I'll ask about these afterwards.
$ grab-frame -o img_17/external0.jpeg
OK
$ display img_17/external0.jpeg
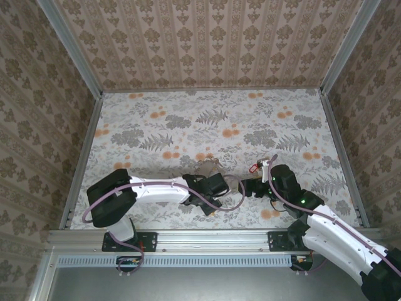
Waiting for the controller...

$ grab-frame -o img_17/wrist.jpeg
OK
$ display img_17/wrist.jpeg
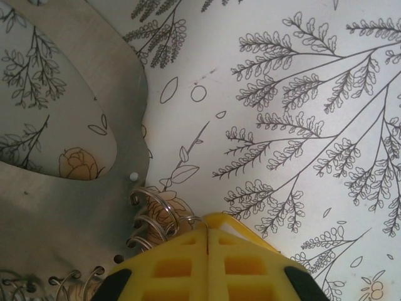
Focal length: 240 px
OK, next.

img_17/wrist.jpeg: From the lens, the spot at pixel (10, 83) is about 9.3cm away.
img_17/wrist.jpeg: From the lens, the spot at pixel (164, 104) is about 9.4cm away.
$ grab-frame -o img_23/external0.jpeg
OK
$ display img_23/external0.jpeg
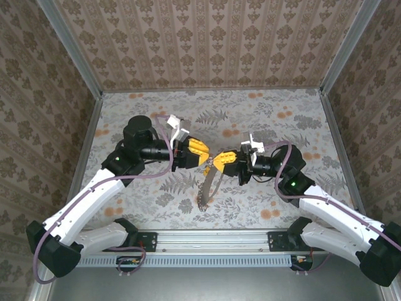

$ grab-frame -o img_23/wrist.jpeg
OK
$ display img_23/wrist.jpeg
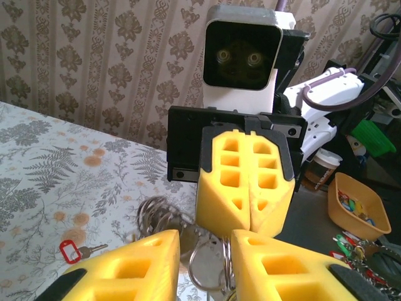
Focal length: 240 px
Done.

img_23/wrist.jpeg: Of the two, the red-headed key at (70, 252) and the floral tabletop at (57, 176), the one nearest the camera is the red-headed key.
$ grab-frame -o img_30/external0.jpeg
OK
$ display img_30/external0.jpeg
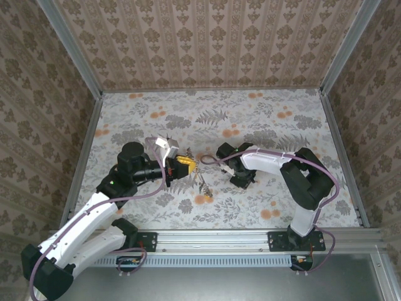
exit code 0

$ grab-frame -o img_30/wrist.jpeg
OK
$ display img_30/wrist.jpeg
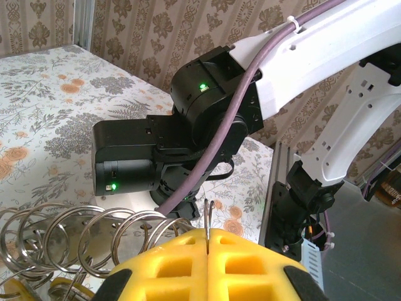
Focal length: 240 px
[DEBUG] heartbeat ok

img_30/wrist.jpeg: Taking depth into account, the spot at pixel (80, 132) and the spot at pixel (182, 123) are 34.0cm apart.
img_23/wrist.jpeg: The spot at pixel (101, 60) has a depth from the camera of 66.6cm.
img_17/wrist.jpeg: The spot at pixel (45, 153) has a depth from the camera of 9.7cm.
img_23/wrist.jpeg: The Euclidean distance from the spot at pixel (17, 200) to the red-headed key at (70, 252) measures 15.4cm.
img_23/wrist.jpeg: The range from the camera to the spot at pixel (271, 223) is 11.4cm.
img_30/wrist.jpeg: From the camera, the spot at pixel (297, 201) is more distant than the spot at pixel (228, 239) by 38.8cm.
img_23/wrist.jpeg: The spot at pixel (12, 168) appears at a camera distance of 50.7cm.
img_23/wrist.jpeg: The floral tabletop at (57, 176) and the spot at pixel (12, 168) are 8.7cm apart.
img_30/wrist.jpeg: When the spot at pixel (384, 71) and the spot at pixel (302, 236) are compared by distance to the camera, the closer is the spot at pixel (384, 71).
